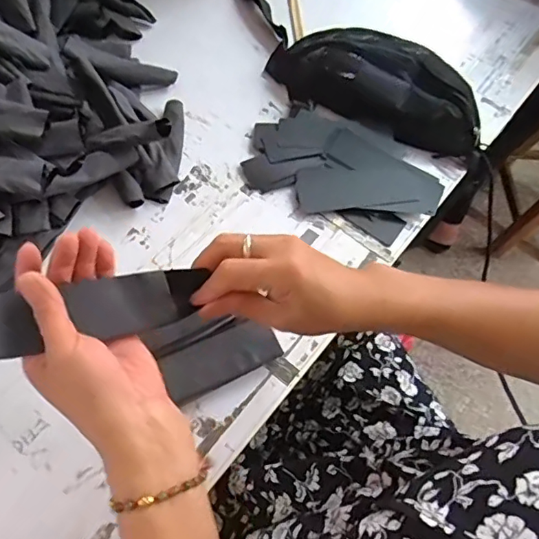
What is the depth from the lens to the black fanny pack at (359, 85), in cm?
69.5
